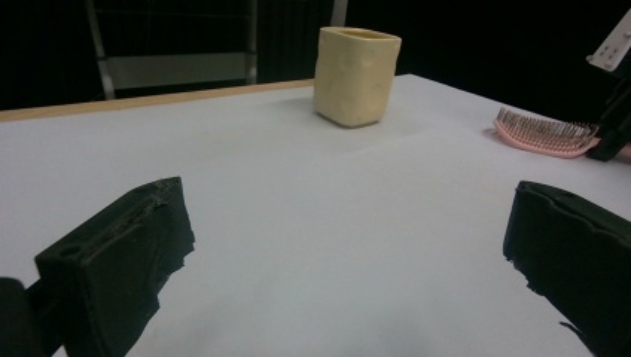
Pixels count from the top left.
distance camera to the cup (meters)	0.363
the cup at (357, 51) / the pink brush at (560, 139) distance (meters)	0.298
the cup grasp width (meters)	0.097
